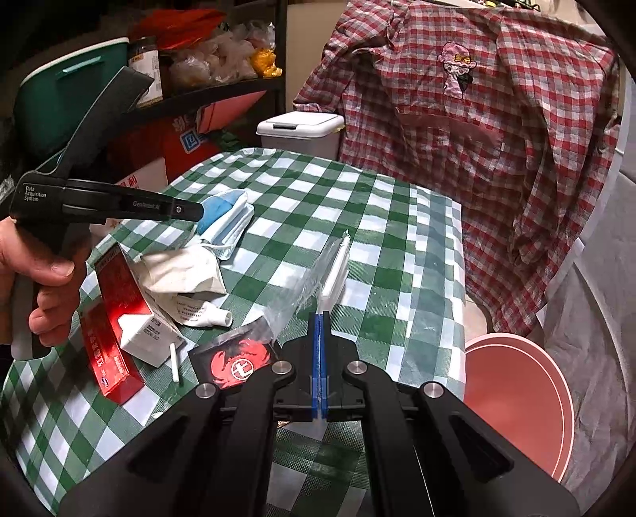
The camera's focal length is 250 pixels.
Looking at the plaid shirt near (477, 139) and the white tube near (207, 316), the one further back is the plaid shirt.
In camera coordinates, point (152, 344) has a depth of 5.5in.
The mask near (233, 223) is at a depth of 9.9in.
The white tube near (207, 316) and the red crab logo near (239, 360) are 1.9in apart.
